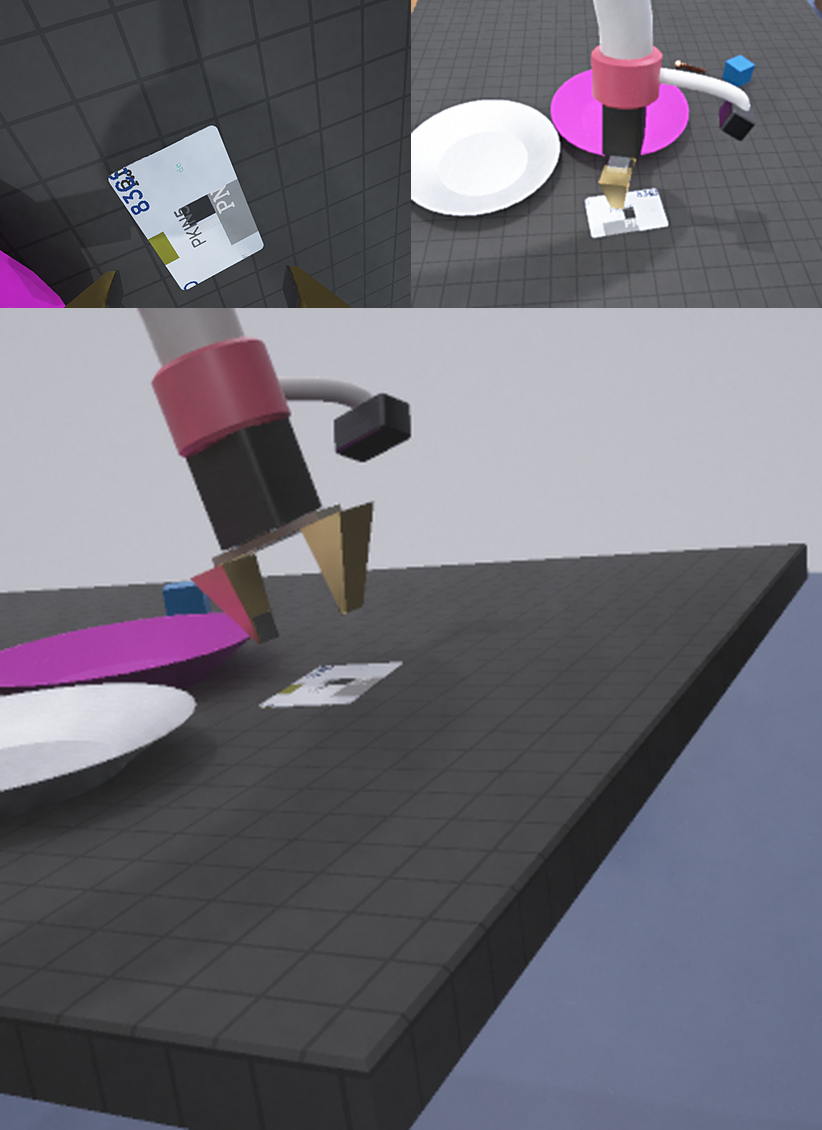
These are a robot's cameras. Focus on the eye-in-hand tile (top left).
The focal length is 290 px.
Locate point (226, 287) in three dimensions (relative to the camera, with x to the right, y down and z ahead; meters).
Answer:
(0.013, 0.082, 0.177)

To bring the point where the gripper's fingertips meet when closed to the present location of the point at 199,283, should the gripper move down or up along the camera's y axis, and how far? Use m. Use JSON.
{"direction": "down", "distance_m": 0.024}

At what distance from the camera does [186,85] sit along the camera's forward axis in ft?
0.398

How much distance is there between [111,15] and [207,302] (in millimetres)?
162

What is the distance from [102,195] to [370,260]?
19.3 cm

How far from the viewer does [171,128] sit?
0.417 feet

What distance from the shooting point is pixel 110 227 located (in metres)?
0.138

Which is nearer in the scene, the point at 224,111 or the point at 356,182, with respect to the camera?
the point at 224,111

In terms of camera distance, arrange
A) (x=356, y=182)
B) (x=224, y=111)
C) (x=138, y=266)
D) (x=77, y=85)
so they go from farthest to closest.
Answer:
(x=356, y=182), (x=138, y=266), (x=224, y=111), (x=77, y=85)

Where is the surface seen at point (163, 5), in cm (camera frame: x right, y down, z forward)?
(-1.5, -5.5, 10.7)

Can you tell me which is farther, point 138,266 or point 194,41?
point 138,266

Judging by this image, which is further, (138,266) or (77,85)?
(138,266)

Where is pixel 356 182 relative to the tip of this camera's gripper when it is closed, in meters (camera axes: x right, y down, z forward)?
(0.091, -0.035, 0.053)

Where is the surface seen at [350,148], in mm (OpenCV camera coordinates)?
(81, -3, 161)

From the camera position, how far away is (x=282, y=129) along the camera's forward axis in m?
0.144

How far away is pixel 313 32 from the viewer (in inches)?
5.05

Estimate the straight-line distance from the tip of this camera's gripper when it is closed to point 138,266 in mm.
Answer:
47

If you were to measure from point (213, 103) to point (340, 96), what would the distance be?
2.63 inches

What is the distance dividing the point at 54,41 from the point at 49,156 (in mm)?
45

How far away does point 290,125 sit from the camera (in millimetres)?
144

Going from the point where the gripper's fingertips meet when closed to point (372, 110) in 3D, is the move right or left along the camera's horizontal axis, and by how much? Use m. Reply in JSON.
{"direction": "right", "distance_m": 0.091}

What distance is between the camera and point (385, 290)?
0.755ft

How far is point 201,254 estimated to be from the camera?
0.523 feet

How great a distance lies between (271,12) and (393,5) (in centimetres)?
6.3

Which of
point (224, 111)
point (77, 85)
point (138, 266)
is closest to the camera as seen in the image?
point (77, 85)

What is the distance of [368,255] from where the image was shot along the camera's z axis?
206mm
